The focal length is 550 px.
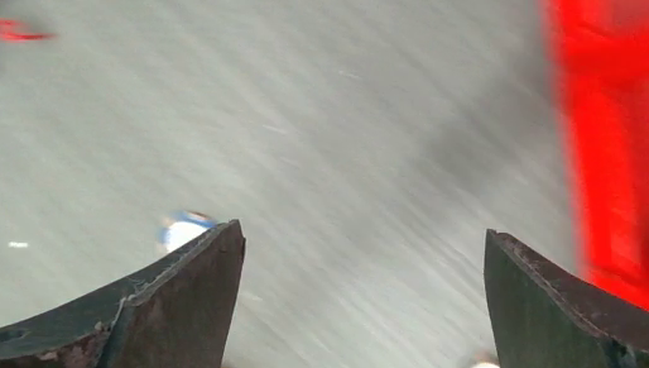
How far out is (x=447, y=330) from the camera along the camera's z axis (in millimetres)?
326

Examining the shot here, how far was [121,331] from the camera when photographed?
0.269 ft

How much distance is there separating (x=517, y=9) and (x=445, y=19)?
40 millimetres

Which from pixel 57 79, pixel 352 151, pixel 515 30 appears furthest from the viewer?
pixel 57 79

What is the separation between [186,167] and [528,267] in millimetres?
283

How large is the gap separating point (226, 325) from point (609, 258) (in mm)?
210

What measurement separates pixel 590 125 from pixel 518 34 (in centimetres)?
7.1

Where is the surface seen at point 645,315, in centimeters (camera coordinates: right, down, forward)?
(5.3, 2.2, 8.6)

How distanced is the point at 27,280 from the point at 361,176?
0.822 ft

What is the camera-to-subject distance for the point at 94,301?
0.097 m

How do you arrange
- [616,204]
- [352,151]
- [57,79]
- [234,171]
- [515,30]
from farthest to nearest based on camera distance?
[57,79] → [234,171] → [352,151] → [515,30] → [616,204]

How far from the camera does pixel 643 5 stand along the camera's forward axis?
277mm

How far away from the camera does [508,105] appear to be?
304 millimetres

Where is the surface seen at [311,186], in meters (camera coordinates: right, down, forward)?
(-0.007, 0.002, 0.339)

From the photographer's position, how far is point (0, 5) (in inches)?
15.01

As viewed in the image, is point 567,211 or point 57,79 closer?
point 567,211

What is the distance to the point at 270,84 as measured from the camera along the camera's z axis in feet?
1.111

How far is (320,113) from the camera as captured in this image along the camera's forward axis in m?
0.333

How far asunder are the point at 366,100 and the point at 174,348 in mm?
242

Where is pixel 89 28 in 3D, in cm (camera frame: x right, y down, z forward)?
(-15.2, -10.1, 36.6)

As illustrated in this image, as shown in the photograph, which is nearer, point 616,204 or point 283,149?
point 616,204

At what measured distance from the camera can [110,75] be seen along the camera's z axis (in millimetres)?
366

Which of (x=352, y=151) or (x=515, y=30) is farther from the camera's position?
(x=352, y=151)
